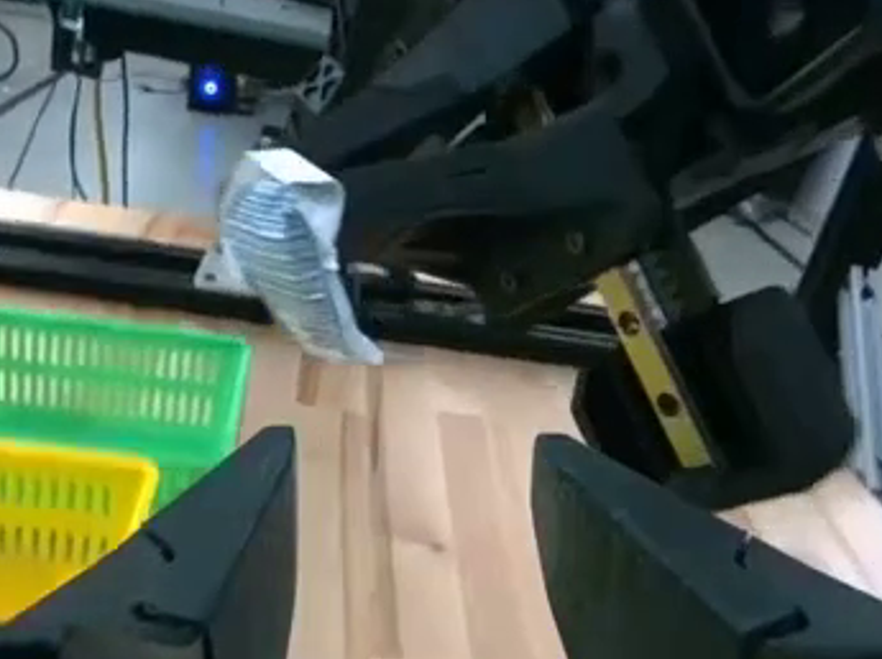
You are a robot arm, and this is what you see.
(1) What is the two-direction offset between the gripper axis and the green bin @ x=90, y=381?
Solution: Left 0.152 m, down 0.129 m
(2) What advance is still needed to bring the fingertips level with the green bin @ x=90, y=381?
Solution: Approximately 0.315 m
